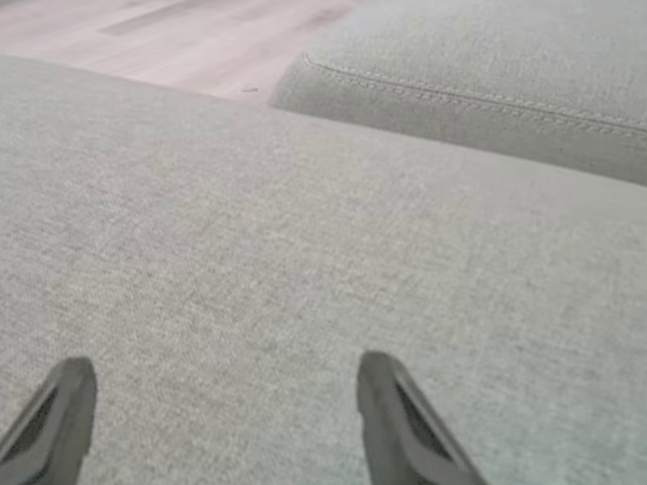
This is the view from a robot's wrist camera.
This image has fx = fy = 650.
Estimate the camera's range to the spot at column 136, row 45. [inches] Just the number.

66.2

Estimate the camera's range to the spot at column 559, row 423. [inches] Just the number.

5.2

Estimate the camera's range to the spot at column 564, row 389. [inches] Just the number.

5.5

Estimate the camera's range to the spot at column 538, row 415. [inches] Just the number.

5.2

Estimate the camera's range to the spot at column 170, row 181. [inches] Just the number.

8.2

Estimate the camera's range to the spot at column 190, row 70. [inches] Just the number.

60.1

